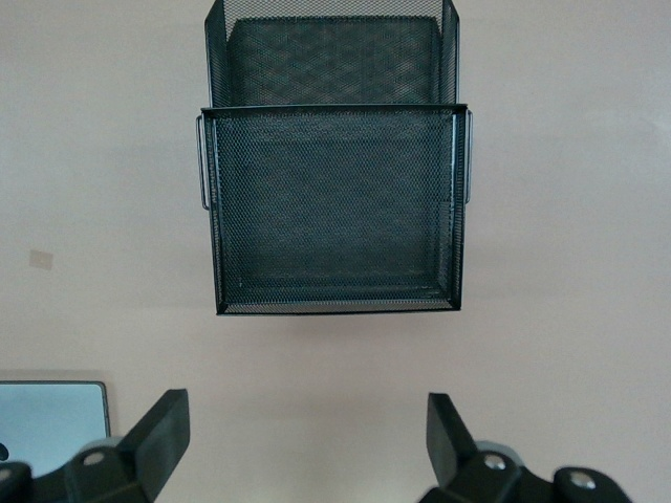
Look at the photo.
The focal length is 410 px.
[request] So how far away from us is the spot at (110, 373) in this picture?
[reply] 0.576 m
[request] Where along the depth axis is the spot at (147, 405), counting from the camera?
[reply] 0.585 m
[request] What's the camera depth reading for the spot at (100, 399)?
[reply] 0.578 m
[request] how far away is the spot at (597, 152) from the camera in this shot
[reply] 0.534 m
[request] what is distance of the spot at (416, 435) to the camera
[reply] 0.599 m
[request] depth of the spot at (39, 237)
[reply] 0.542 m
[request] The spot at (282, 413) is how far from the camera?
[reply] 0.590 m
